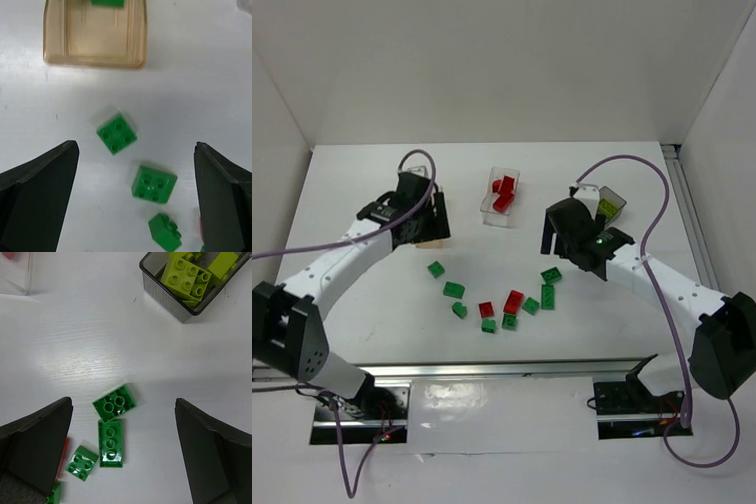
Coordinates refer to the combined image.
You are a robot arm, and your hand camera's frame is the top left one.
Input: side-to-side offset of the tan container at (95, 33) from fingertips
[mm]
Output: left by 42 millimetres
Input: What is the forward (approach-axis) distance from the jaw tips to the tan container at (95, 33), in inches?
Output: 5.8 inches
